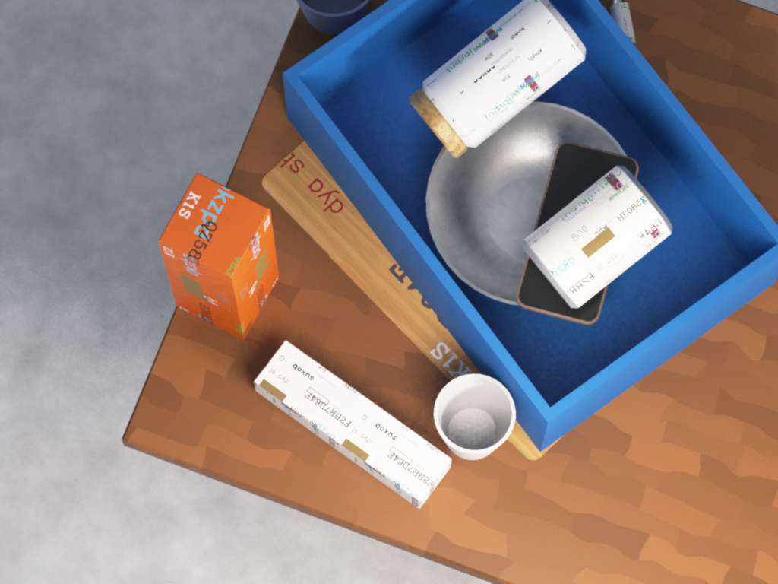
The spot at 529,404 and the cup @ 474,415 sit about 0.11 metres from each other.
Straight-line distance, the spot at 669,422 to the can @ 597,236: 0.21 metres.
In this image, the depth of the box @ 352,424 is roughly 2.44 metres.
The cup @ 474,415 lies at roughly 2.48 metres from the camera.
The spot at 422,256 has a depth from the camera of 2.39 metres.
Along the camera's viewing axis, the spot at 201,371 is 2.49 metres out.
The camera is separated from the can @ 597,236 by 2.37 metres.
